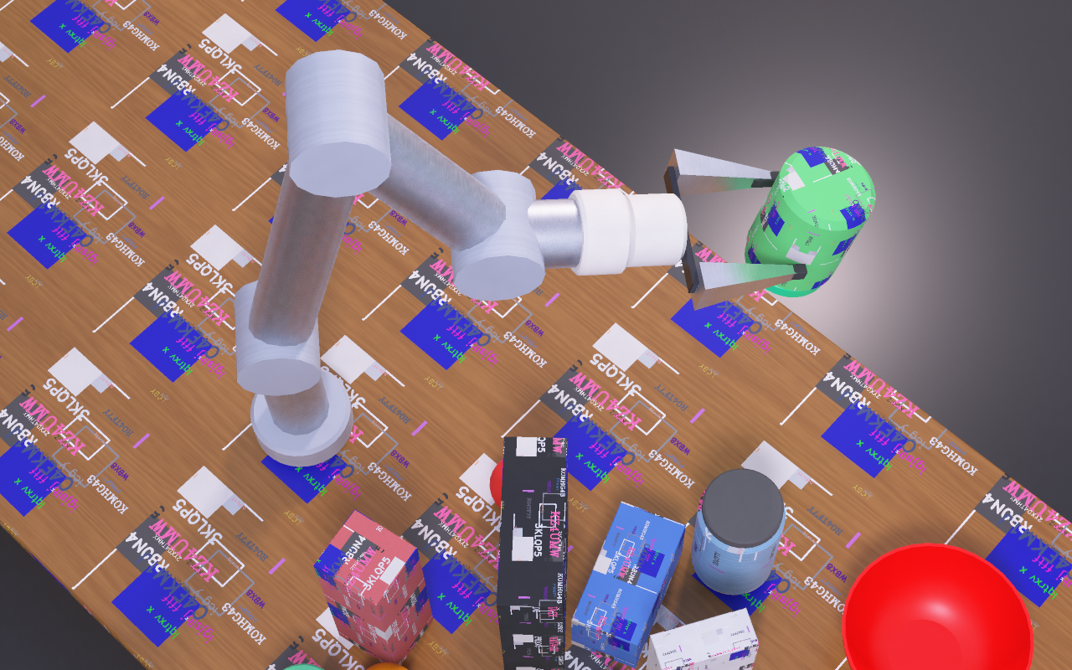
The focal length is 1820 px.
Question: The jar seen at <811, 217>: less than 3.8 m from camera?
1) No
2) Yes
Answer: 2

Question: Point <882, 559>: less than 1.2 m from camera?
1) No
2) Yes
Answer: 1

Question: Point <178, 61>: less than 5 m from camera?
1) No
2) Yes
Answer: 2

Question: The box seen at <627, 584>: less than 1 m from camera?
1) No
2) Yes
Answer: 1

